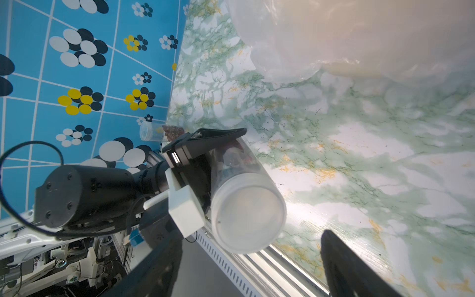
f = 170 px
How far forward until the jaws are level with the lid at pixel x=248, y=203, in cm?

I'd say 1.9 cm.

